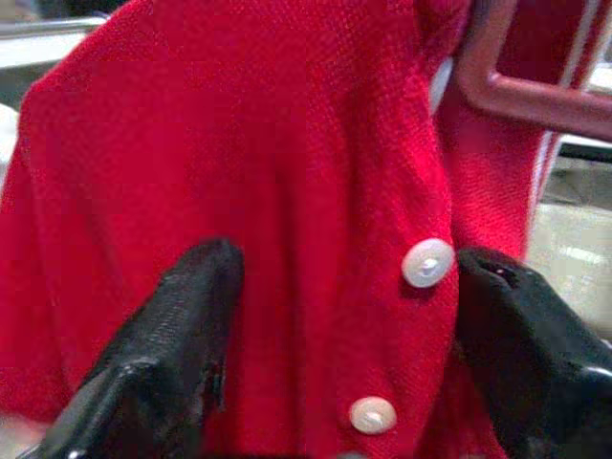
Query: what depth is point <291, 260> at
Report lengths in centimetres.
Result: ~9.9 cm.
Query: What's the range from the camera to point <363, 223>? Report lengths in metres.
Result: ~0.084 m.
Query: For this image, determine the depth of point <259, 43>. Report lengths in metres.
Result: ~0.083 m.
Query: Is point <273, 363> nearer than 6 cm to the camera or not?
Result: No.
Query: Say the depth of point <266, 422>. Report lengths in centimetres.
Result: ~11.6 cm.
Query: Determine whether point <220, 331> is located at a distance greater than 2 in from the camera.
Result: Yes.
